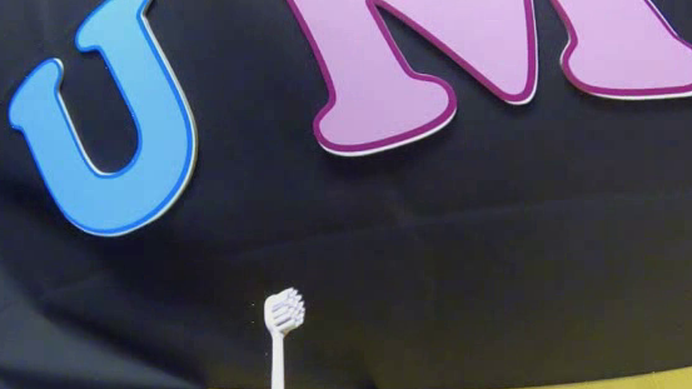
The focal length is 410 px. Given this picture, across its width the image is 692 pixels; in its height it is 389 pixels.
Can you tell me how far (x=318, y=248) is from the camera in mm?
387

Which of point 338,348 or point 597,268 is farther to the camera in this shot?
point 338,348

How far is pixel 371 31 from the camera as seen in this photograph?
31.4cm

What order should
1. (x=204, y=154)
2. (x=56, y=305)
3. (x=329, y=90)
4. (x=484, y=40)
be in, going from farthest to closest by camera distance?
(x=56, y=305) → (x=204, y=154) → (x=329, y=90) → (x=484, y=40)

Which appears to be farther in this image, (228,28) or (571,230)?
(228,28)

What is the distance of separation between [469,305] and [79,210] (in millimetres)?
491

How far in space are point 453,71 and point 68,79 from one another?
43.4cm

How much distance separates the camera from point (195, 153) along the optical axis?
1.284 feet

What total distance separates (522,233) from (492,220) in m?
0.03

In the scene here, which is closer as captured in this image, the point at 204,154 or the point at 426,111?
the point at 426,111

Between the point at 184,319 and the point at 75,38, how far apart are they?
451 mm

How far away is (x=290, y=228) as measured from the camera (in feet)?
1.28

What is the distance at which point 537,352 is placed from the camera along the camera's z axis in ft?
1.13

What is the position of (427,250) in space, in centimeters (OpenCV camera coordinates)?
(7.4, 5.4, 35.5)

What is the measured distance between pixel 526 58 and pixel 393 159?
6.11 inches

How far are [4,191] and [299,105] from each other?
50.2cm

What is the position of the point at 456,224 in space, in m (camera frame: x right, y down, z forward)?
(0.096, 0.025, 0.341)

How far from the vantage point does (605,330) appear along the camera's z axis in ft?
1.03

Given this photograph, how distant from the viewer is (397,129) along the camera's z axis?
1.090ft

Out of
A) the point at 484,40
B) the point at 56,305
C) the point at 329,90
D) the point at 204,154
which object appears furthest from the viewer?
the point at 56,305

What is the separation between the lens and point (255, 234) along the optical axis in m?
0.40

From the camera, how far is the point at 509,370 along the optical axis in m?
0.36

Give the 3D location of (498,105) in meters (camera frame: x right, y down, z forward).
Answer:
(0.123, -0.087, 0.304)
